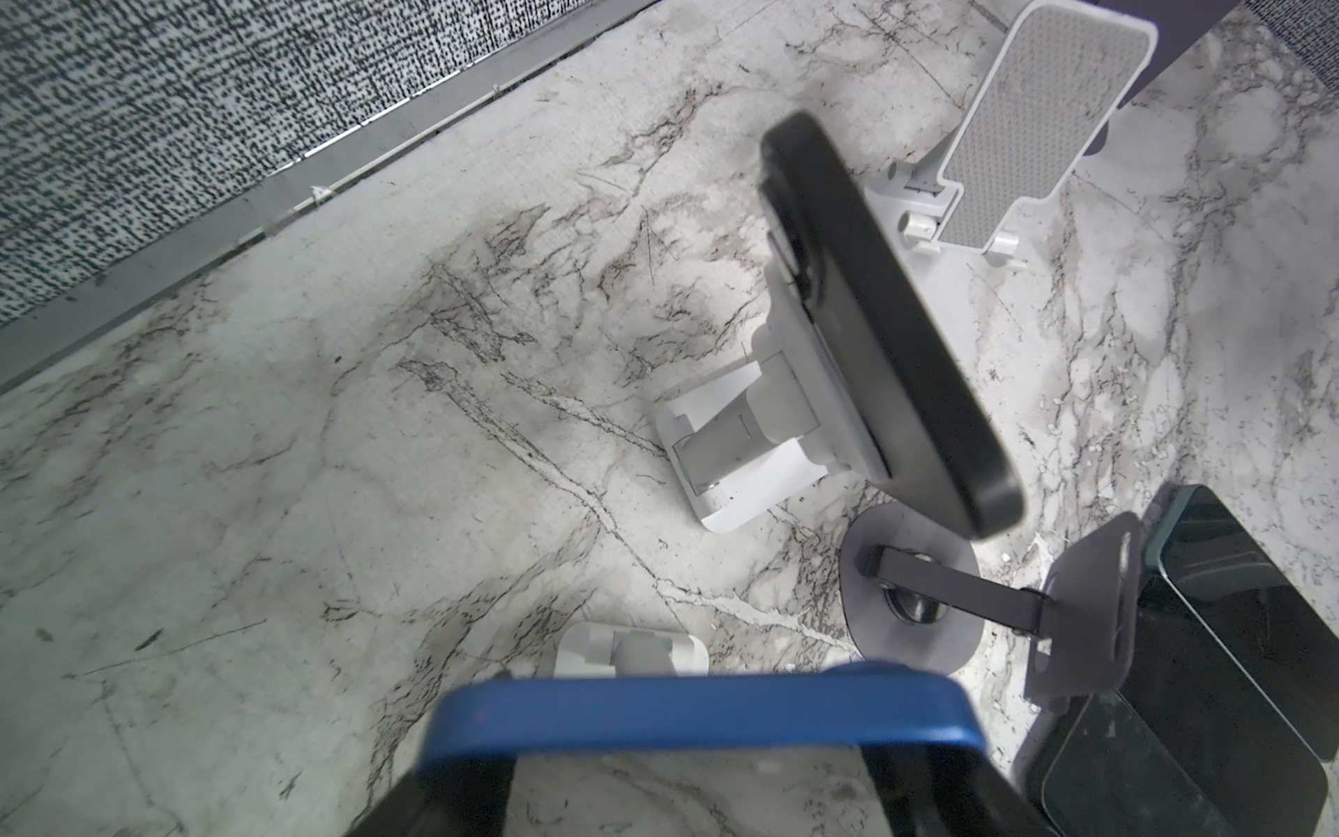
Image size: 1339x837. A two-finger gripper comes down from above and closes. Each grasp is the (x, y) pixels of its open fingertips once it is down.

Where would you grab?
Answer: [[1047, 725], [1088, 501]]

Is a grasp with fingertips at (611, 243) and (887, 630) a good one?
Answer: No

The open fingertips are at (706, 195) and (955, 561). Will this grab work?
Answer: Yes

